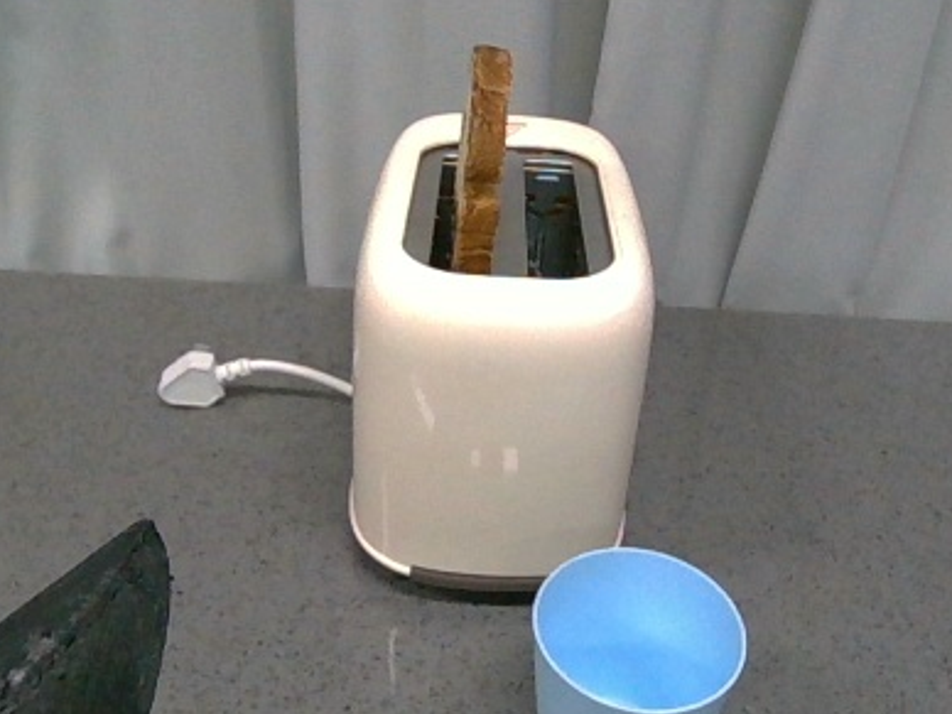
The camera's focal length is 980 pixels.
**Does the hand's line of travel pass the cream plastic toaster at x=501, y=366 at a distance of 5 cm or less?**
nope

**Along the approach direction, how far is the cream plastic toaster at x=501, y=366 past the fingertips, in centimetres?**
Ignoring sideways offset, the cream plastic toaster at x=501, y=366 is ahead of the fingertips along the approach axis by 27 cm.

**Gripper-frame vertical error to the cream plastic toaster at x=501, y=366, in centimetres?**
In the gripper's frame, the vertical correction needed to align with the cream plastic toaster at x=501, y=366 is 12 cm down.

